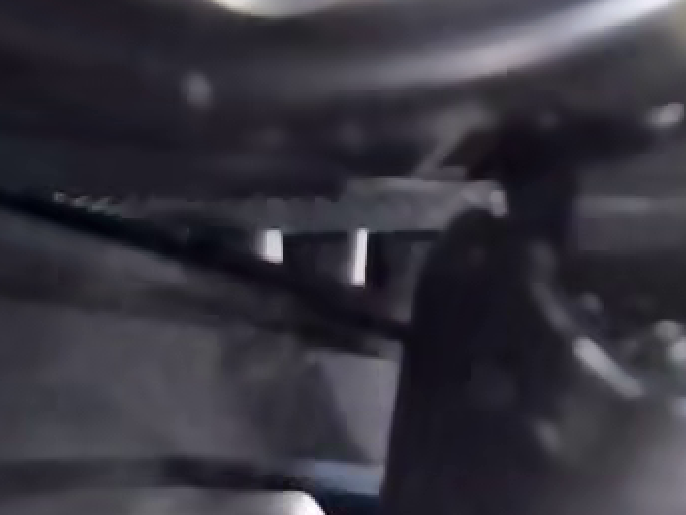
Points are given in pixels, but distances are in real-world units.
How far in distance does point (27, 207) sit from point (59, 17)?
38 millimetres

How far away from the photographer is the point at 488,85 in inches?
2.11

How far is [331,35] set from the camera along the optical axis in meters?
0.051

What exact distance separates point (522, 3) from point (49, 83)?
1.51 inches

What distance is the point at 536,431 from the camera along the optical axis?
59 millimetres

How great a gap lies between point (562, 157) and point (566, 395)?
0.023 metres

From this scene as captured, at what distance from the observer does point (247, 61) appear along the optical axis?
51 millimetres

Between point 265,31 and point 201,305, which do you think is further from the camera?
point 201,305

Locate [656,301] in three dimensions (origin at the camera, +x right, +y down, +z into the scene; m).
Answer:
(0.030, 0.005, 0.062)

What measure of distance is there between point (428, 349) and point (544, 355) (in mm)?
18

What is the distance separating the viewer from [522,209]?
6.4 centimetres

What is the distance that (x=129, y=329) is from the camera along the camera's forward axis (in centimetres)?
9.0

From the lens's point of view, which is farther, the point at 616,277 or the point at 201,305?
the point at 201,305

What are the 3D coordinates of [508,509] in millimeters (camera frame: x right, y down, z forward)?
(17, 27, 63)

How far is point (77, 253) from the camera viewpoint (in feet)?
0.268

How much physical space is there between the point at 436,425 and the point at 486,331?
0.015 meters

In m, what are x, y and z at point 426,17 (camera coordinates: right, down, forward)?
(0.006, -0.018, 0.050)

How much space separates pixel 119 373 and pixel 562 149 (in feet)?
0.226

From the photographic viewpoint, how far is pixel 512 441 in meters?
0.062

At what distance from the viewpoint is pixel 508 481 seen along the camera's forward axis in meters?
0.062
